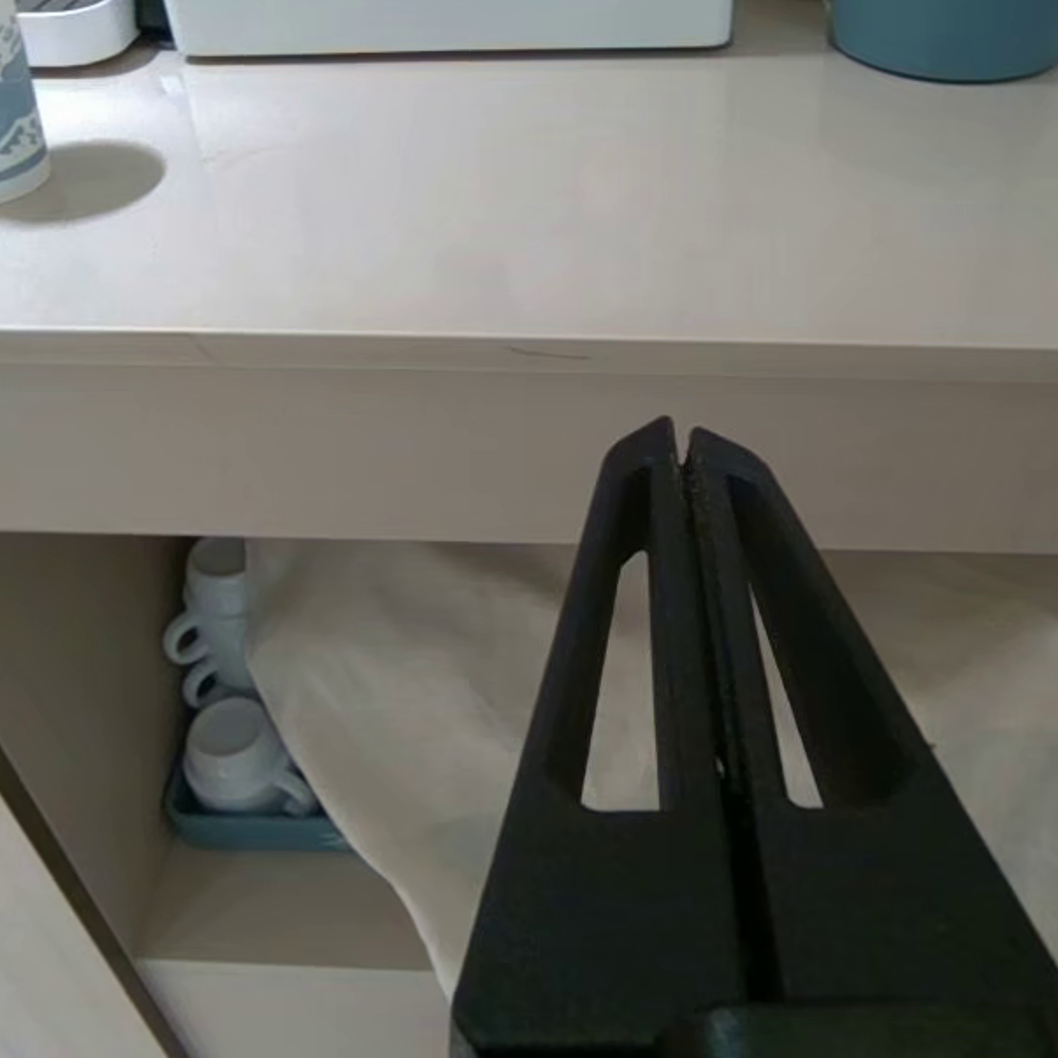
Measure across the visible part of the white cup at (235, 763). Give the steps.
Real size ≈ 8.1 cm
Edges: (203, 708), (265, 813)
Size in pixels = √((265 - 203)² + (813 - 708)²) = 122 px
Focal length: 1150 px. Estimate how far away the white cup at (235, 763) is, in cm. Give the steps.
Distance from the camera = focal length · real size / size in pixels = 1150 · 8.1 / 122 = 76.4 cm
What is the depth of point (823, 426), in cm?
40.6
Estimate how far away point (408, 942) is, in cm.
73.9
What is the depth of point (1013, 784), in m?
0.672
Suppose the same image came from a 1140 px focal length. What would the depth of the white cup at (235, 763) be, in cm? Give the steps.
Distance from the camera = focal length · real size / size in pixels = 1140 · 8.1 / 122 = 75.7 cm
